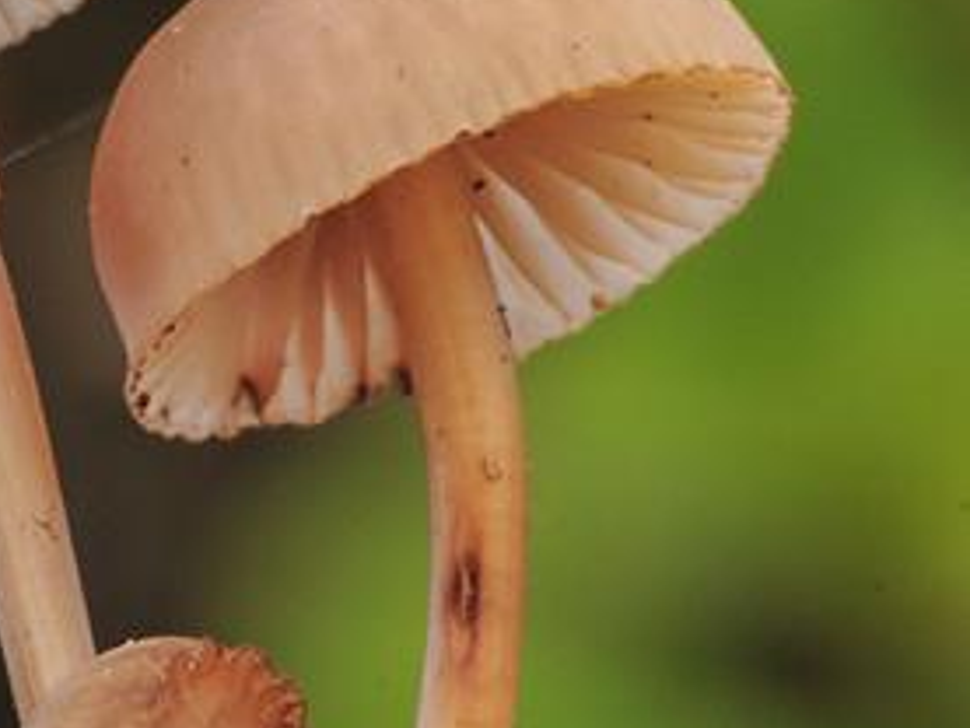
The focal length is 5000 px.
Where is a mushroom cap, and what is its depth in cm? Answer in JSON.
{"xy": [379, 96], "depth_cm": 18.1}
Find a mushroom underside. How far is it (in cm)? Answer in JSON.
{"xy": [534, 243], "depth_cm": 21.5}
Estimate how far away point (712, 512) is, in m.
0.261
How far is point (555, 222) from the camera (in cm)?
21.4
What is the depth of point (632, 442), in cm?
26.4
